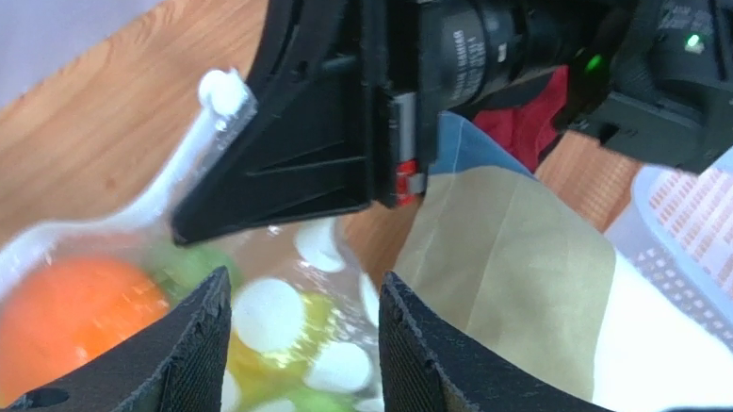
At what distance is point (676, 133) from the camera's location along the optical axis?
279 millimetres

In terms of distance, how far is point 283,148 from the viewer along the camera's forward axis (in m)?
0.237

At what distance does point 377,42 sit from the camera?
227 mm

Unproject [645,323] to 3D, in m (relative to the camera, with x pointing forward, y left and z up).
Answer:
(0.366, -0.159, -0.068)

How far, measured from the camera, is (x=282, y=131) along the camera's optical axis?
232mm

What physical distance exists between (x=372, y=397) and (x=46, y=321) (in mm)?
143

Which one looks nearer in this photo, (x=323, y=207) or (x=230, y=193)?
(x=230, y=193)

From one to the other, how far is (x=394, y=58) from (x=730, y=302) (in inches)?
14.61

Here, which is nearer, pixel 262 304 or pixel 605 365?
pixel 262 304

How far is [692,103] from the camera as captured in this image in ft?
0.907

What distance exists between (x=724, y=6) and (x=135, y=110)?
384 mm

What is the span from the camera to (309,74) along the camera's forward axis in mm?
223

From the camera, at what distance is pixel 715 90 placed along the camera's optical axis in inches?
10.48

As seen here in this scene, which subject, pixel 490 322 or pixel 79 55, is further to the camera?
pixel 79 55

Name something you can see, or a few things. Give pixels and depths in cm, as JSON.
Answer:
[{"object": "orange fruit", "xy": [72, 319], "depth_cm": 23.9}]

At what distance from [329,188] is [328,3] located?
76mm

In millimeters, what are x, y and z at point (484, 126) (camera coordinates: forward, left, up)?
(577, -107, 73)

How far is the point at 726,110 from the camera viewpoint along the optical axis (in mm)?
274
